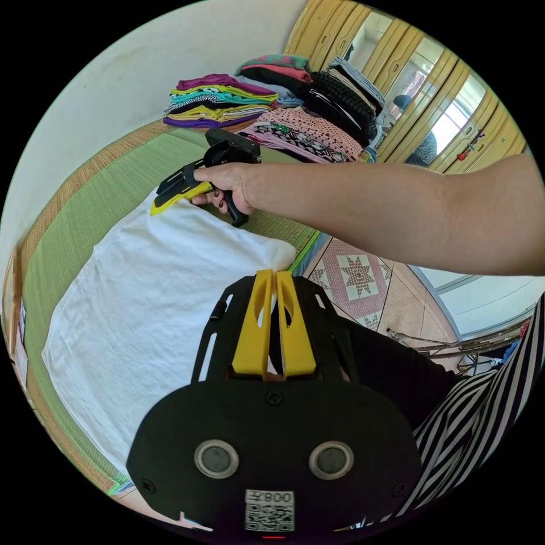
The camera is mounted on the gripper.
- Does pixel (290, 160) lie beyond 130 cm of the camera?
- Nope.
